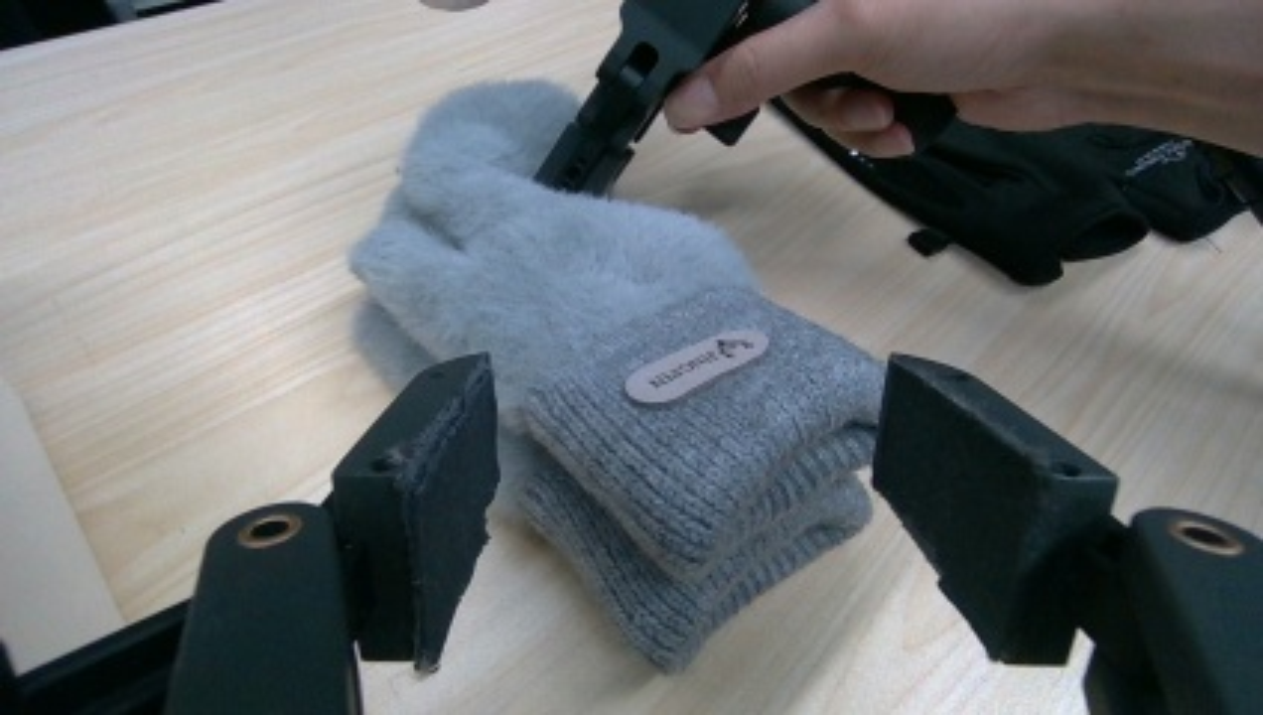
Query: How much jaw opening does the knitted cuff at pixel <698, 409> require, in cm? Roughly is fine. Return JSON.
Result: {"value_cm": 7}
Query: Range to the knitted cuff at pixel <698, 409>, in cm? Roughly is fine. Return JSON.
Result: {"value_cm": 15}
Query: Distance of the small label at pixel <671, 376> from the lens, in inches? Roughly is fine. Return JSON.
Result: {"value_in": 6}
